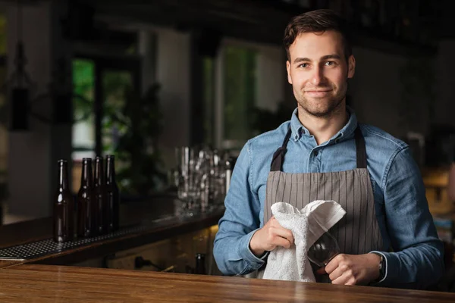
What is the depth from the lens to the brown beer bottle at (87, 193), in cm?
265.4
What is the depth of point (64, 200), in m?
2.58
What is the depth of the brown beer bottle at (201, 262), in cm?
290.4
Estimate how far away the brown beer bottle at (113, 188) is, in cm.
276.0
